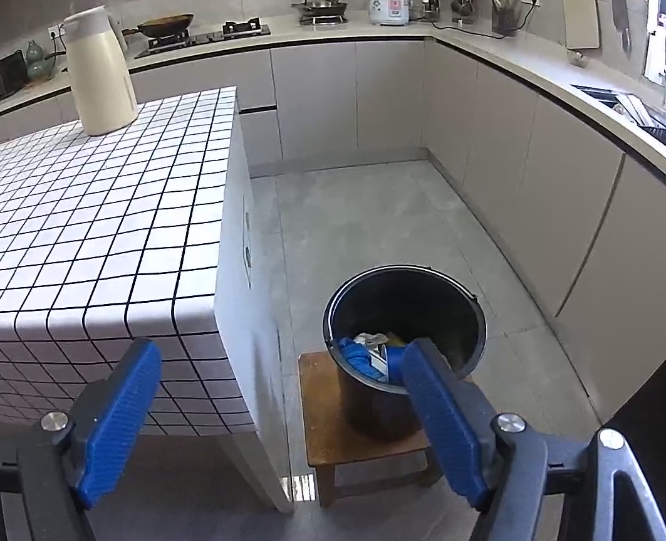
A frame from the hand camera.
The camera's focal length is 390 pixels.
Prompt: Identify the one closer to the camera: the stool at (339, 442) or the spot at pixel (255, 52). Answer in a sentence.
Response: Of the stool at (339, 442) and the spot at pixel (255, 52), the camera is closer to the stool at (339, 442).

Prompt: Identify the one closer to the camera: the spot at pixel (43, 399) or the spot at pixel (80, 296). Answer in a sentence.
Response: Of the spot at pixel (43, 399) and the spot at pixel (80, 296), the camera is closer to the spot at pixel (80, 296).

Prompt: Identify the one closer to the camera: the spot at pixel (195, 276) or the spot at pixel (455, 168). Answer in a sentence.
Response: Of the spot at pixel (195, 276) and the spot at pixel (455, 168), the camera is closer to the spot at pixel (195, 276).

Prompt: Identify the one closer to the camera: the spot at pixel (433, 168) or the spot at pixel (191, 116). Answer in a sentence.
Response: Of the spot at pixel (433, 168) and the spot at pixel (191, 116), the camera is closer to the spot at pixel (191, 116).

